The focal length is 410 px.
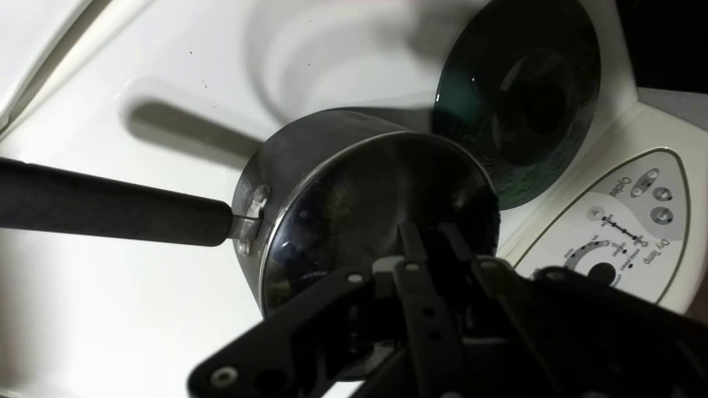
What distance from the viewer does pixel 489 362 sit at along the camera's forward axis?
0.090m

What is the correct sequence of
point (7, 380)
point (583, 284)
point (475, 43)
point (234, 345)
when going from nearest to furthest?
point (234, 345)
point (583, 284)
point (7, 380)
point (475, 43)

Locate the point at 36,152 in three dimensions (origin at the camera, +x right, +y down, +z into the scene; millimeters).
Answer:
(-219, -34, 278)

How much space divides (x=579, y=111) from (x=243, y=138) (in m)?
0.392

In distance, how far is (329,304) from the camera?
4.20 inches

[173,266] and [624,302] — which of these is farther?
[173,266]

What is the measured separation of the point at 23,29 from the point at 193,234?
0.191 metres

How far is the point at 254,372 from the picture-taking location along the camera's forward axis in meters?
0.084

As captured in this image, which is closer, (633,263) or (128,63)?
(128,63)

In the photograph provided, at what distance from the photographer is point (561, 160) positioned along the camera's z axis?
49.6 centimetres

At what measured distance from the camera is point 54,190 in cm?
16.8

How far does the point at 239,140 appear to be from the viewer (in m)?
0.331

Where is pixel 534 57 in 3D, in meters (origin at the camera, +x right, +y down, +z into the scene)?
(0.182, -0.149, 0.416)

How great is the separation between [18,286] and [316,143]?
0.239 meters

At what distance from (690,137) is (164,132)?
1.963ft

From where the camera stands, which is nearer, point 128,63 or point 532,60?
point 128,63

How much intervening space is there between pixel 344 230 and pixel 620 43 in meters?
0.465

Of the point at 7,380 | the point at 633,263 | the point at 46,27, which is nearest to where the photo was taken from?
the point at 46,27

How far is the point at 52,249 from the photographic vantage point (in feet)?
0.965

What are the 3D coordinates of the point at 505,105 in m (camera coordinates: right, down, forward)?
(0.153, -0.100, 0.418)

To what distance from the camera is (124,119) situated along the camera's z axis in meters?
0.293

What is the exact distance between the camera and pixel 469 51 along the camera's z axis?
1.280ft

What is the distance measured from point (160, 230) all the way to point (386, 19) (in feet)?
0.841
